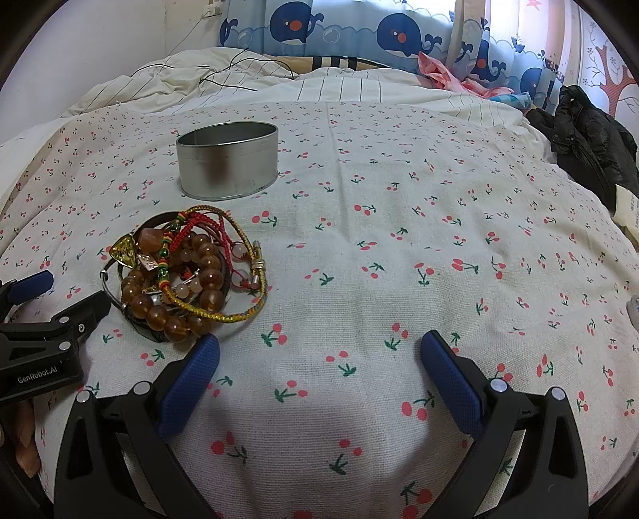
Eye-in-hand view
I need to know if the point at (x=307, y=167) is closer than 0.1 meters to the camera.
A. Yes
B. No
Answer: B
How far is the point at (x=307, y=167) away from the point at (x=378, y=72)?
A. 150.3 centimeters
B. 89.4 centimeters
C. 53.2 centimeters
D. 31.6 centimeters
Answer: B
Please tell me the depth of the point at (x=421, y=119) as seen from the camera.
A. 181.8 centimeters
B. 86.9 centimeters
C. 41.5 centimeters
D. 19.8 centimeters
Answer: C
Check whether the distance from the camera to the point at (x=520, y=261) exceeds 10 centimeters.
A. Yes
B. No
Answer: A
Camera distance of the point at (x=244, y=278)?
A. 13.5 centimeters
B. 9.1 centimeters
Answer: A
